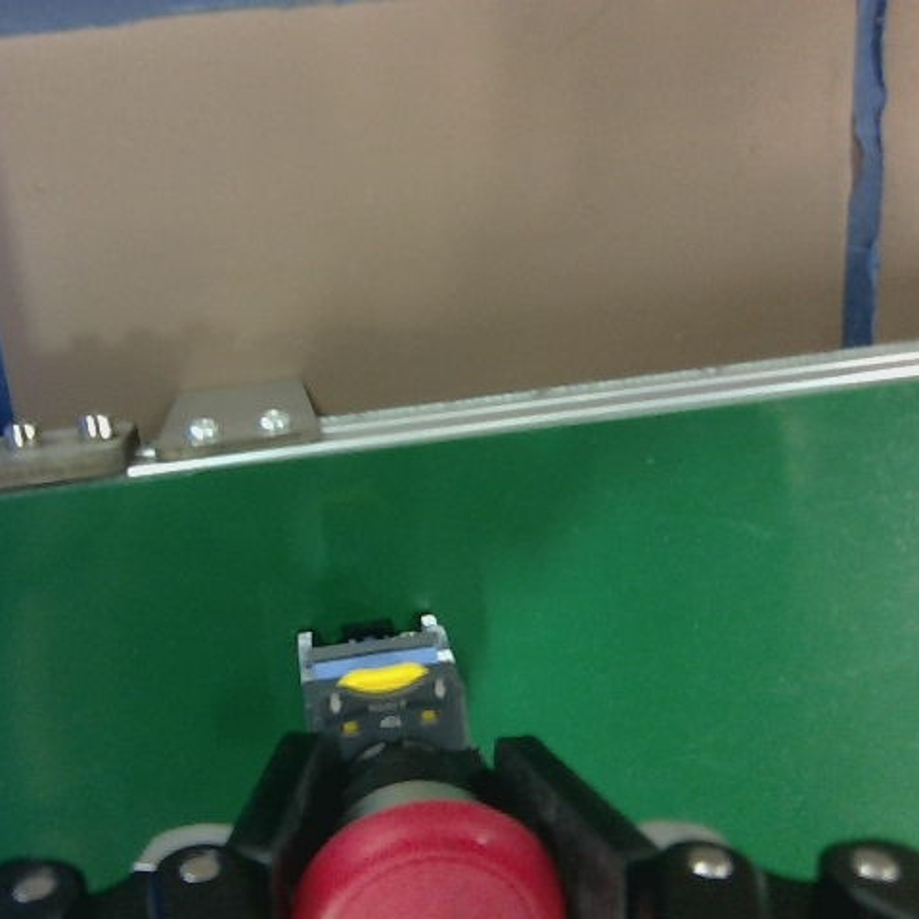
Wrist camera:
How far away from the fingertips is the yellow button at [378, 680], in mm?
20 millimetres

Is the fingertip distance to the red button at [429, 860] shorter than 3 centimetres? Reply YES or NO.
NO

